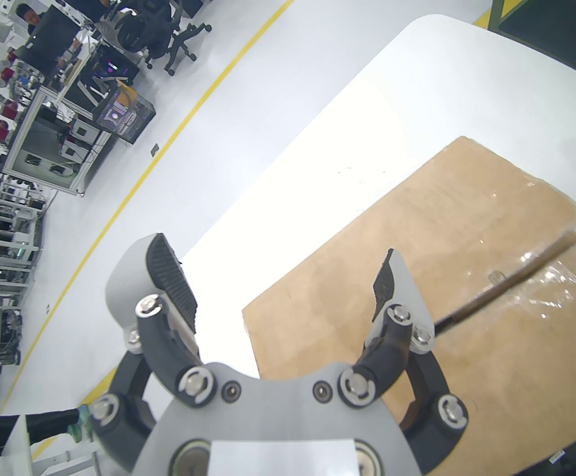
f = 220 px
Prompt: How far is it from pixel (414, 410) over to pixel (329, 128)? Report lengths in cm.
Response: 49.7

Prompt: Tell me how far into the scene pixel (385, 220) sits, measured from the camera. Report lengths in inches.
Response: 8.4

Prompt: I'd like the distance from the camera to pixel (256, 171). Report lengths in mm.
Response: 1395

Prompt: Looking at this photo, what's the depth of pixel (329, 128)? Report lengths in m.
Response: 0.460

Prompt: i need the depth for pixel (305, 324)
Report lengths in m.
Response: 0.230

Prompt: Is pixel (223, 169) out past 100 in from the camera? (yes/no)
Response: No

